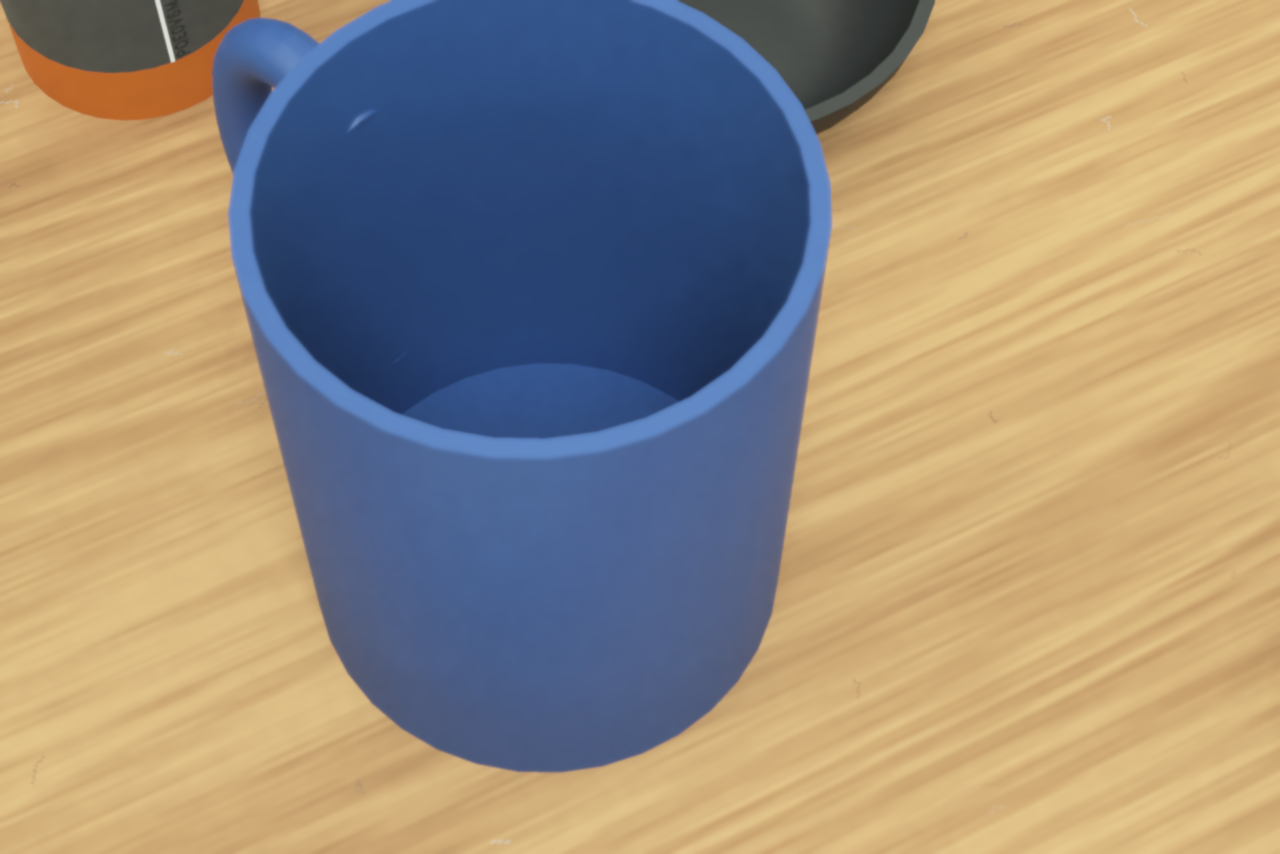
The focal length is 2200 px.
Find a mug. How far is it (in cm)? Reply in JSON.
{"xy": [530, 306], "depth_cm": 39.8}
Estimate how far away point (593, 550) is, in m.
0.309
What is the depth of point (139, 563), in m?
0.397
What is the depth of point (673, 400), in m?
0.411
